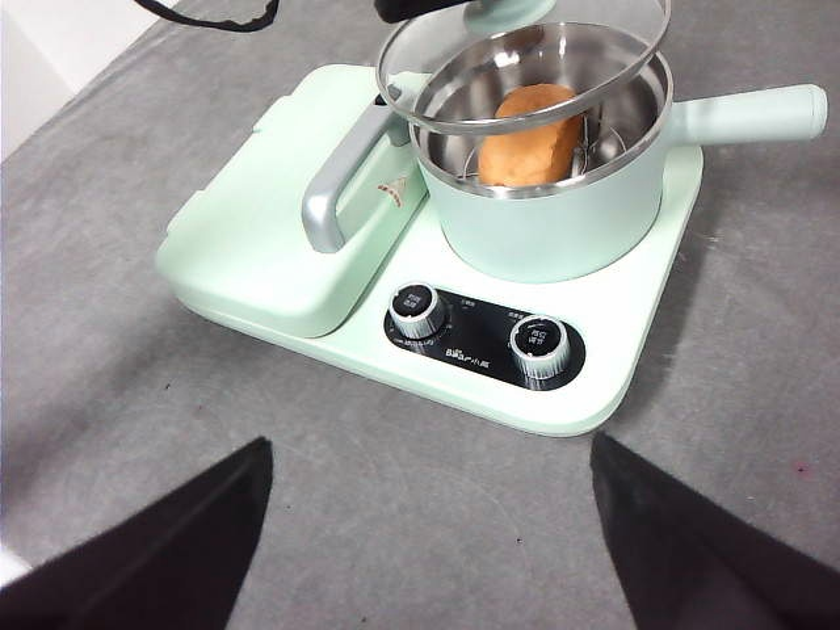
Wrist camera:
> Which way should you move, and how far in each direction, so you point directly at the potato at x=532, y=135?
[A] 6 cm to the right, 4 cm up [B] 6 cm to the right, 4 cm down [C] 6 cm to the left, 4 cm up [D] 6 cm to the left, 4 cm down
A
> Robot self-check: advance 20 cm in gripper direction; still short of the potato at x=532, y=135?
[A] No [B] Yes
B
